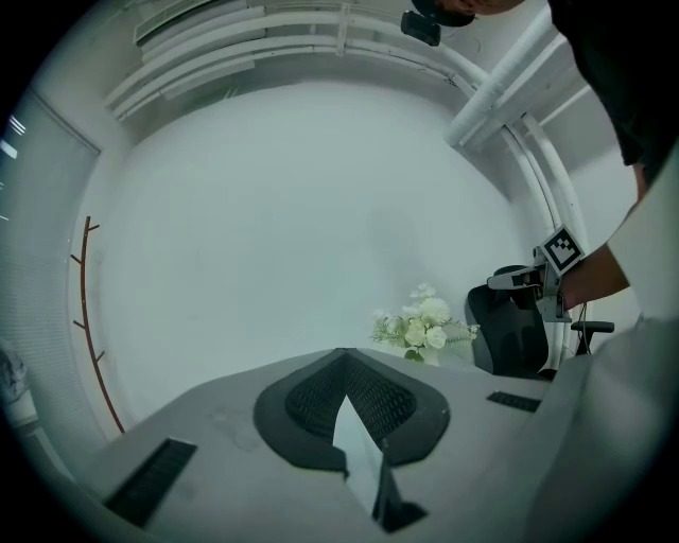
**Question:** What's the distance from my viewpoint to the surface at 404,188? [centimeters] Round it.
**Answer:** Looks like 72 cm.

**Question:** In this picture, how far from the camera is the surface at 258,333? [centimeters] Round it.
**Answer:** The surface at 258,333 sits about 55 cm away.

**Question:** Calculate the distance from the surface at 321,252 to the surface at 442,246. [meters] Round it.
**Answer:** Estimated: 0.58 m.

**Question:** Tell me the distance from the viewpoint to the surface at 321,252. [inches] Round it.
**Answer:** 25 in.

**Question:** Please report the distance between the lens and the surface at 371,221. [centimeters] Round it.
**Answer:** The camera is 67 cm from the surface at 371,221.

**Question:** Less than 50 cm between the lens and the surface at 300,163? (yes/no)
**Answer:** no

